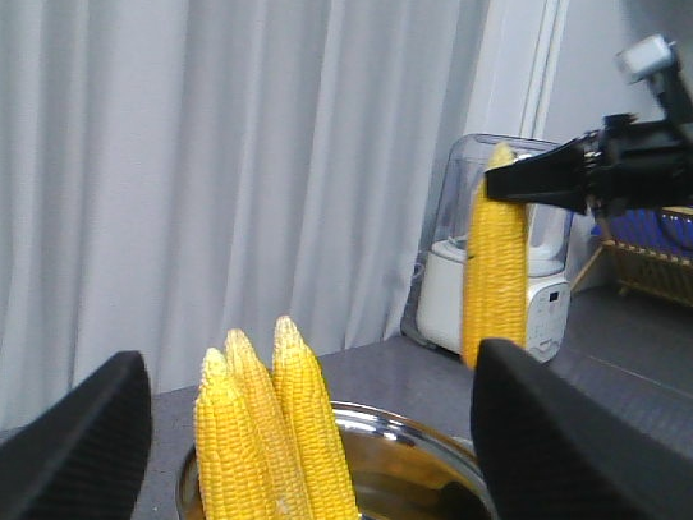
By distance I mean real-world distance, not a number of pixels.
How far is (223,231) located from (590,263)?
3.254 feet

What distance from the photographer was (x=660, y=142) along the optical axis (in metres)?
0.44

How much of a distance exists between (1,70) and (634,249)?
1.28 m

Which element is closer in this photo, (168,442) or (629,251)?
(168,442)

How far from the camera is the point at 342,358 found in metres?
1.00

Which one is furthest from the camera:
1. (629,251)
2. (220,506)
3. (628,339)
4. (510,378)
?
(629,251)

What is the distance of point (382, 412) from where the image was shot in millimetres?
551

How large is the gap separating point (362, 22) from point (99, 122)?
0.40 meters

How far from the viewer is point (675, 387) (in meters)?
1.07

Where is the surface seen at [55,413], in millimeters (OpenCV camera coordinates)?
(-42, 22, 90)

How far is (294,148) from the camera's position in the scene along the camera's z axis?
0.86 meters

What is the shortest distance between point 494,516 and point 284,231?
52.7cm

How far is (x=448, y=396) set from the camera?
0.93 m

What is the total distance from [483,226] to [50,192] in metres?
0.46

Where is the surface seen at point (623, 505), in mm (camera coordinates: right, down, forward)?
(29, 26, 71)

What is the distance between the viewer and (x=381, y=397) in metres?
0.89

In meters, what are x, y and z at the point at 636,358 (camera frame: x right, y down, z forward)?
(0.517, 0.175, 1.186)

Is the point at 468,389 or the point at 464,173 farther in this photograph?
the point at 464,173

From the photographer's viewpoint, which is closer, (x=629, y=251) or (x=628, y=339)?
(x=628, y=339)

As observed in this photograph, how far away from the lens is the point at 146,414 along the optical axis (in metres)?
0.11

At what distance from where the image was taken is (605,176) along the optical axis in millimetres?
437

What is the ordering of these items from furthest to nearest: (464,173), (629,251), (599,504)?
(629,251) → (464,173) → (599,504)

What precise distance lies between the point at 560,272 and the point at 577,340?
9.78 inches
